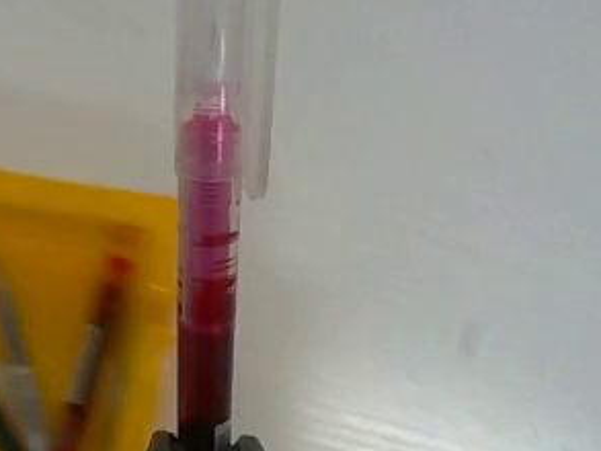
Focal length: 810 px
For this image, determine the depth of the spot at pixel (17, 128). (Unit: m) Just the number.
0.316
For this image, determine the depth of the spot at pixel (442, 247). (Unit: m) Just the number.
0.317
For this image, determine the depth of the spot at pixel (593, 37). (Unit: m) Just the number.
0.337
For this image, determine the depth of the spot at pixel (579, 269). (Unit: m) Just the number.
0.319
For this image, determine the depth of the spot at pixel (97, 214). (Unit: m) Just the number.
0.244
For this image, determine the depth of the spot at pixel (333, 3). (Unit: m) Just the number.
0.333
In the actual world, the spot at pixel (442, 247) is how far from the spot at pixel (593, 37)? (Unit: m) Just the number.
0.102
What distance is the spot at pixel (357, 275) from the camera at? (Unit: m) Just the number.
0.313
